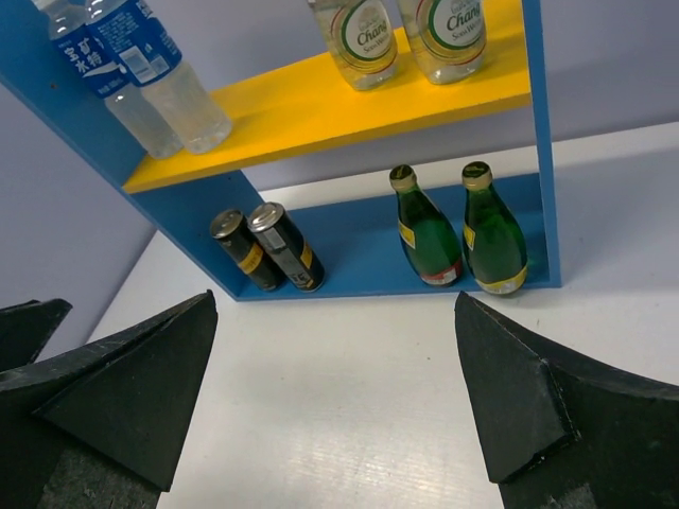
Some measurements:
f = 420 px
From the camera's point of view, which is nearer: the spot at (507,364) or the spot at (350,164)?
Answer: The spot at (507,364).
How much distance separates the camera from the spot at (660,235) in cm? A rough figure will do.
Answer: 49 cm.
Estimate depth: the spot at (576,318). (in cm) A rough figure will do.
Answer: 47 cm.
Ranking the spot at (143,428) and the spot at (68,387) by distance from the camera, which comes out farther?
Answer: The spot at (143,428).
I need the actual distance from the spot at (184,151) to the spot at (576,318), not the on-screen one. (in cm) A rough figure will do.
Answer: 51 cm.
